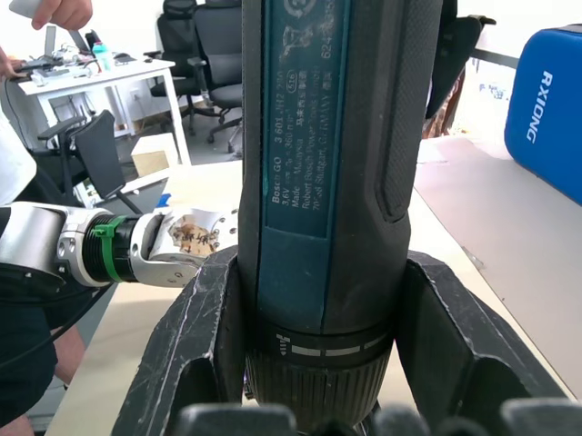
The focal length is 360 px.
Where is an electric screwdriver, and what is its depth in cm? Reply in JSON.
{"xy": [338, 70], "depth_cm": 5.7}
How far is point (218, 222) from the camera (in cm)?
27.2
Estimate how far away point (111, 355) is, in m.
0.327
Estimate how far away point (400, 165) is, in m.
0.064
